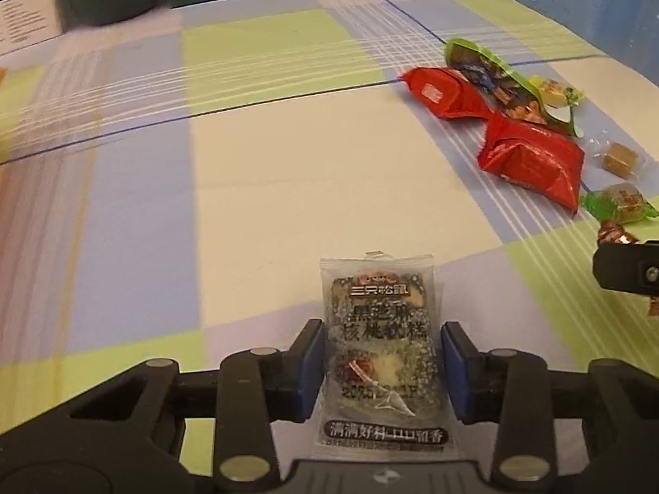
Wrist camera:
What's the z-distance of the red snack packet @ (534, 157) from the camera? Maybe 25 cm.
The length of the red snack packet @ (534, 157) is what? Probably 6 cm.
